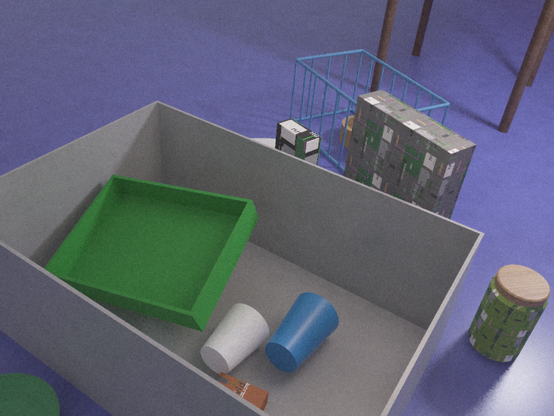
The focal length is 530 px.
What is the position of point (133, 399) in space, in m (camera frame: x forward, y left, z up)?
(0.634, 0.173, -0.230)

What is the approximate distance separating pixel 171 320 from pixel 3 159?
2.188ft

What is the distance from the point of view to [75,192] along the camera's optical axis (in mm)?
867

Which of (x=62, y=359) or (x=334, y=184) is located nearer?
(x=62, y=359)

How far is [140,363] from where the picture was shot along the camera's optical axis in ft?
1.879

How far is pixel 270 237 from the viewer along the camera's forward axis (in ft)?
3.143

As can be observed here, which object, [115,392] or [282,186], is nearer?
[115,392]

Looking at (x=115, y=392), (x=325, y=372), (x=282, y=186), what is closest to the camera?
(x=115, y=392)

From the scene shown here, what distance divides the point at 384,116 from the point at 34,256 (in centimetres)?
60.3

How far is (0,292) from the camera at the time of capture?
28.12 inches

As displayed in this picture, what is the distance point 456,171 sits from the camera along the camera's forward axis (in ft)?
2.566

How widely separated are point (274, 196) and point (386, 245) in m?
0.208

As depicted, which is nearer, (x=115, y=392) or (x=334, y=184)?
(x=115, y=392)

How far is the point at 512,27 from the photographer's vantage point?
2185 mm

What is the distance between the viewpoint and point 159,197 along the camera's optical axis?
89.4 centimetres

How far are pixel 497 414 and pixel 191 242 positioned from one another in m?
0.514

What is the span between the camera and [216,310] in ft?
2.813

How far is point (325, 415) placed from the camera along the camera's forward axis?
28.47 inches

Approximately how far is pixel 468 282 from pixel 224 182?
0.480m

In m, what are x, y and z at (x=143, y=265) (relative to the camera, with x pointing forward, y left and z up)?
(0.818, 0.207, -0.090)

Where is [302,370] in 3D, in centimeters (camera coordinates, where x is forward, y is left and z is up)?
(77.8, -3.8, -24.0)

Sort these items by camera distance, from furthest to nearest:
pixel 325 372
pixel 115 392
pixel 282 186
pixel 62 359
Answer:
pixel 282 186 > pixel 325 372 > pixel 62 359 > pixel 115 392

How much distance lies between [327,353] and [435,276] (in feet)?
0.657
